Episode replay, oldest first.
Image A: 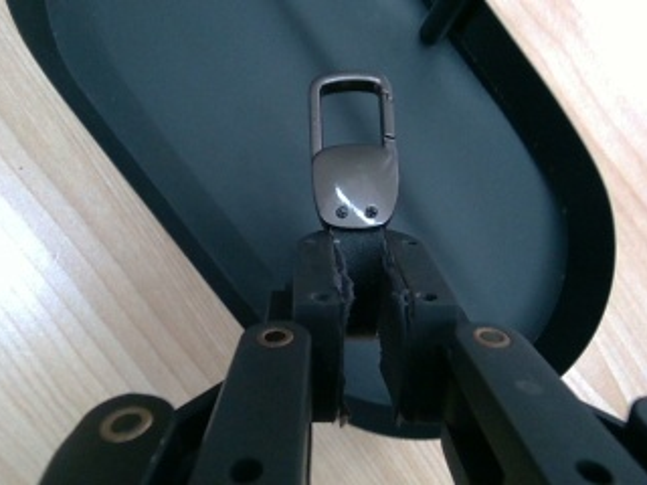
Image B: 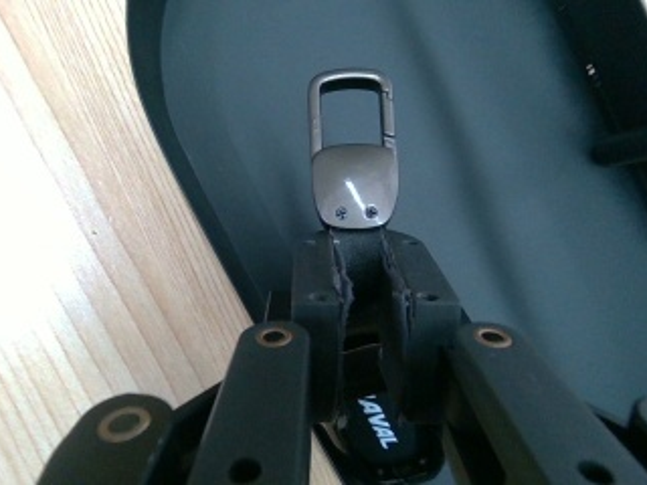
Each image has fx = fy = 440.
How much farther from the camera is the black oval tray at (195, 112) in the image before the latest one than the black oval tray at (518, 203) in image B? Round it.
3 centimetres
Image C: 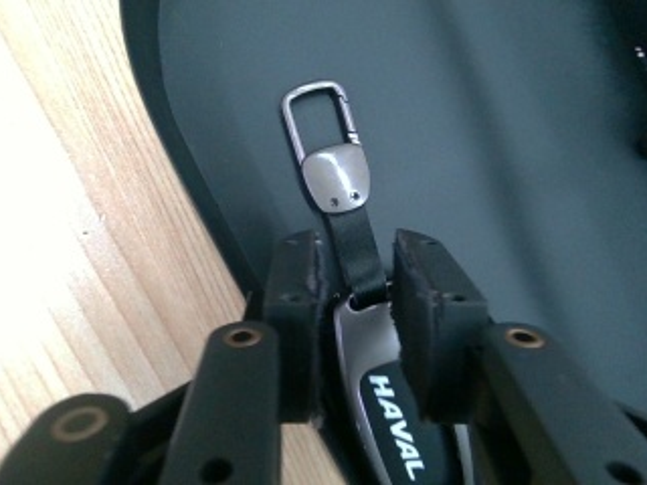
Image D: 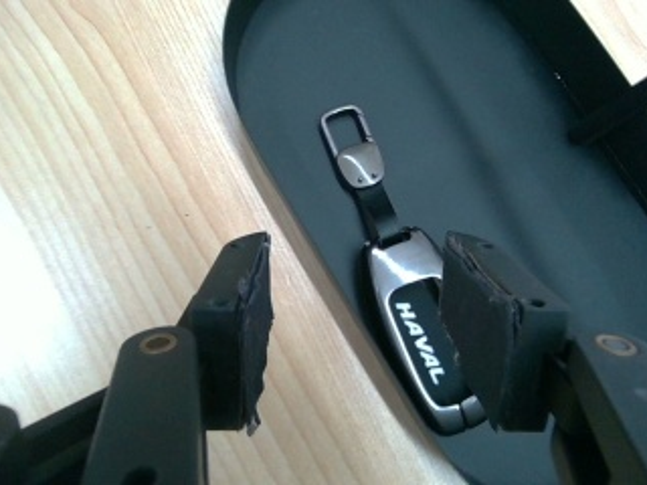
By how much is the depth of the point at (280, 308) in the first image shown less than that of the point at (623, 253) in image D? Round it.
12 centimetres
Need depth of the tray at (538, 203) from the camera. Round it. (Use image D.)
21 centimetres
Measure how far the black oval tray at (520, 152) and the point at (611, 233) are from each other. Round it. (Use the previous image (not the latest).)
4 centimetres
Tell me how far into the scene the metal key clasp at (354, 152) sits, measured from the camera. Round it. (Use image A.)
11 centimetres
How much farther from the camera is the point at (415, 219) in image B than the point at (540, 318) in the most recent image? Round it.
10 centimetres
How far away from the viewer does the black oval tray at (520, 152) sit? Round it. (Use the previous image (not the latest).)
15 centimetres
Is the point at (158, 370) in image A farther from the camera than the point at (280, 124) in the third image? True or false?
true
